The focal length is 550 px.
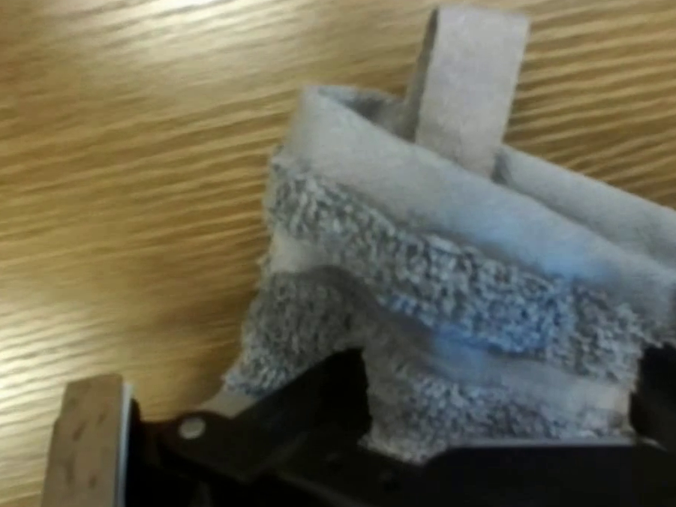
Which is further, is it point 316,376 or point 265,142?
point 265,142

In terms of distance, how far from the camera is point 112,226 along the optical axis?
14.8 centimetres

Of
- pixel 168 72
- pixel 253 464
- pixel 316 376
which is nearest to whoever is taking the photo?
pixel 253 464

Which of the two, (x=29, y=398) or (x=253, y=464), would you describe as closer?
(x=253, y=464)

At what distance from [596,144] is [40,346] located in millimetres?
155

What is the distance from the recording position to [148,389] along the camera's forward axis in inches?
6.14

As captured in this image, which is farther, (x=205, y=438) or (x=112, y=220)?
(x=112, y=220)

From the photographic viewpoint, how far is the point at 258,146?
0.455ft

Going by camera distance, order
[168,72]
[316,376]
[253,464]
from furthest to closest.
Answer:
1. [168,72]
2. [316,376]
3. [253,464]

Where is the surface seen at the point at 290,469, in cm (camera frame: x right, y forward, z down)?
(-0.7, 8.9, 3.5)

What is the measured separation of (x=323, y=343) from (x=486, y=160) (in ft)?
0.186

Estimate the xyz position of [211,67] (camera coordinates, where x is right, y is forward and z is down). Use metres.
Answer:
(-0.030, 0.136, -0.044)

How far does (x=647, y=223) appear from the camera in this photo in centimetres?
12.3

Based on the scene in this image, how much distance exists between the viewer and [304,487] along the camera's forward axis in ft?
0.285

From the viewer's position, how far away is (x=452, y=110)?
122 millimetres

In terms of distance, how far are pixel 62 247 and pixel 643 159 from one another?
148 millimetres

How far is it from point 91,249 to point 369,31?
3.52 inches

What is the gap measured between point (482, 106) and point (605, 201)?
37mm

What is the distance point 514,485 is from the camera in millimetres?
73

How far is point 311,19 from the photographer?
0.430 ft

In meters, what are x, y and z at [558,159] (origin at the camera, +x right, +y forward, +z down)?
(0.055, 0.132, -0.023)

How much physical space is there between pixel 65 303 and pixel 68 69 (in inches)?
2.35

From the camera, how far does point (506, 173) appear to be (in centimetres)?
12.5
